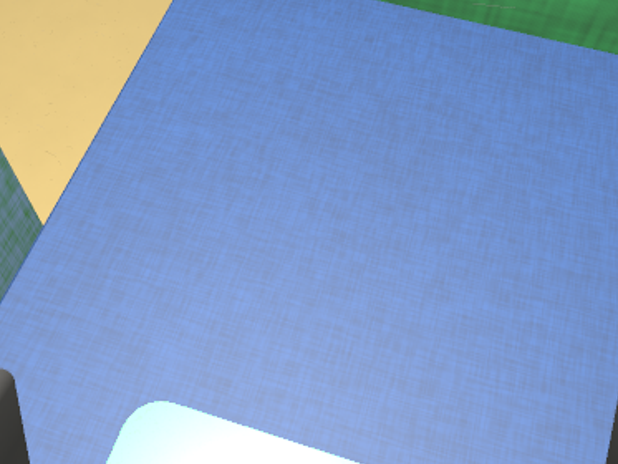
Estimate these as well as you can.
How far is the point at column 345, row 214 from me, looking through this camera in centimetres? Round it. Leave out the unit.

34

Farther one, the point at column 57, row 257 or the point at column 302, row 88?

point at column 302, row 88

What's the depth of the point at column 347, row 236 in this frame in centimetres? Round it. Leave out the unit.

34

Depth reading at the point at column 86, row 395 in centimetres? Round it. Leave out the unit.

30

Is it more than 21 centimetres from the camera to the point at column 209, row 365?

yes

Depth reading at the point at column 617, row 156 in centimetres? Round it. Leave out the unit.

37

